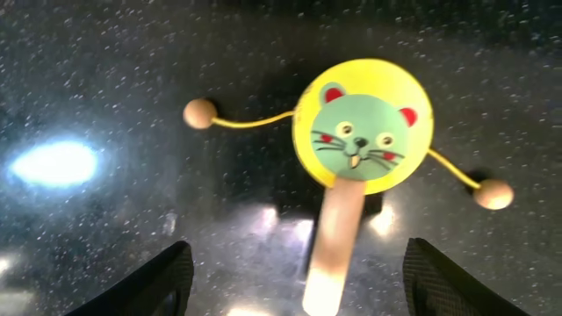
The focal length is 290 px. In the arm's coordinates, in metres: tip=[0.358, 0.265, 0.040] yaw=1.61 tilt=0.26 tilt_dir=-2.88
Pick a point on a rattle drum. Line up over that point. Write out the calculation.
Rattle drum: pixel (362, 132)
Where the gripper would land: (284, 215)
Gap right in the image ≈ 0.028 m
Gap up in the image ≈ 0.040 m
Image right, in the arm's axes = (cos(yaw), sin(yaw)) = (cos(1.61), sin(1.61)) = (-0.039, 0.999)
Image up, in the arm's axes = (-sin(yaw), cos(yaw)) = (-0.999, -0.039)
Move = gap right × image right + gap up × image up = 0.028 × (-0.039, 0.999) + 0.040 × (-0.999, -0.039) = (-0.041, 0.026) m
Goal = tip + move = (0.358, 0.265) + (-0.041, 0.026) = (0.317, 0.291) m
Distance to move = √((-0.041)² + 0.026²) = 0.049 m
Already lined up (within 0.02 m)? 0.049 ≥ 0.02, so no
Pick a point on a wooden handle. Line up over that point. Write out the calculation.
Wooden handle: pixel (338, 255)
Where the gripper would land: (284, 215)
Gap right in the image ≈ 0.022 m
Gap up in the image ≈ -0.008 m
Image right, in the arm's axes = (cos(yaw), sin(yaw)) = (cos(1.61), sin(1.61)) = (-0.039, 0.999)
Image up, in the arm's axes = (-sin(yaw), cos(yaw)) = (-0.999, -0.039)
Move = gap right × image right + gap up × image up = 0.022 × (-0.039, 0.999) + (-0.008) × (-0.999, -0.039) = (0.007, 0.022) m
Goal = tip + move = (0.358, 0.265) + (0.007, 0.022) = (0.365, 0.287) m
Distance to move = √(0.007² + 0.022²) = 0.023 m
Already lined up (within 0.02 m)? 0.023 ≥ 0.02, so no
